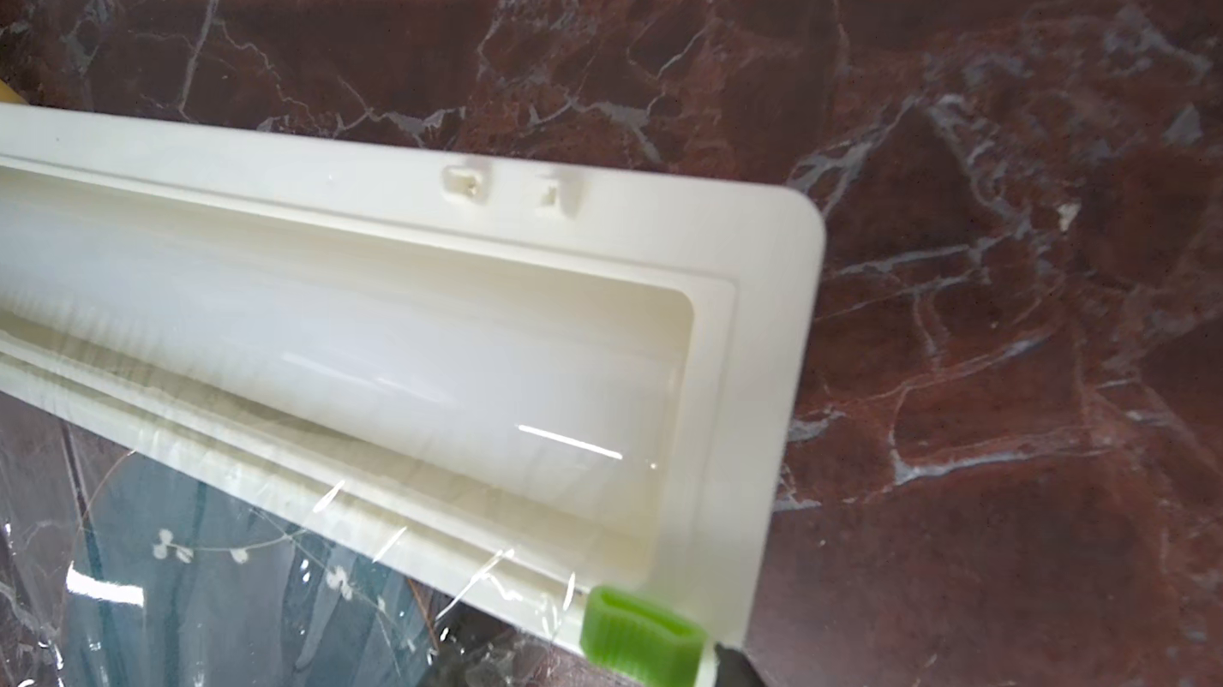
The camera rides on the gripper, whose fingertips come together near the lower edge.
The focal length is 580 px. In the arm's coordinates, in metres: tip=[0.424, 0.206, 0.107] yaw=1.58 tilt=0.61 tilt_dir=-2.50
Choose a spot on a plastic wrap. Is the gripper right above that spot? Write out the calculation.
Plastic wrap: at (218, 654)
Where the gripper would land: (611, 641)
Offset right in the picture ~ -0.220 m
Offset up in the picture ~ -0.081 m
Picture right, in the arm's axes = (cos(yaw), sin(yaw)) = (cos(1.58), sin(1.58)) = (-0.009, 1.000)
Picture up, in the arm's axes = (-sin(yaw), cos(yaw)) = (-1.000, -0.009)
Move = offset right * picture right + offset up * picture up = -0.220 * (-0.009, 1.000) + (-0.081) * (-1.000, -0.009) = (0.083, -0.219) m
Goal = tip + move = (0.424, 0.206) + (0.083, -0.219) = (0.507, -0.013) m
Distance to move = sqrt(0.083**2 + (-0.219)**2) = 0.234 m
Lined up (within 0.02 m)? 0.234 >= 0.02, so no
